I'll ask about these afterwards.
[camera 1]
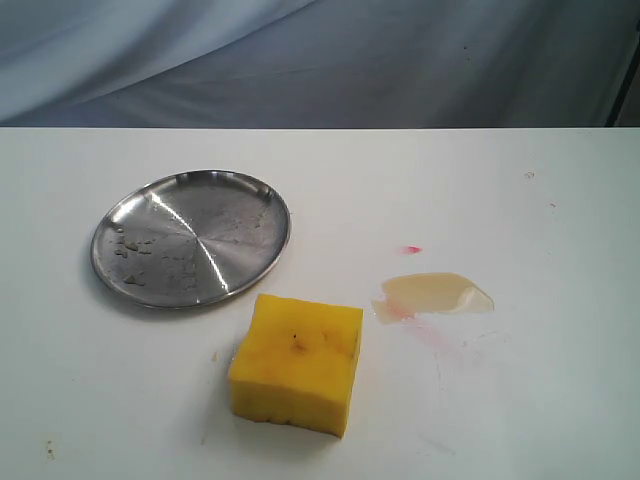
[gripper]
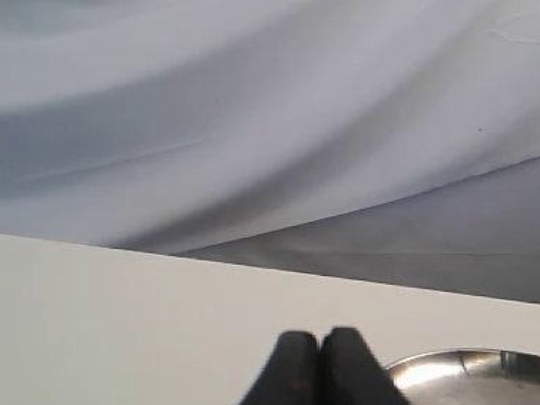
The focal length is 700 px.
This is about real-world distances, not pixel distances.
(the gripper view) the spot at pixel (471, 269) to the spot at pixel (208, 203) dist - 50 centimetres
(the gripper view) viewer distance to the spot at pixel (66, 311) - 63 centimetres
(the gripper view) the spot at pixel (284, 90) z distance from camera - 118 centimetres
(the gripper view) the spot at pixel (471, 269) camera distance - 129 centimetres
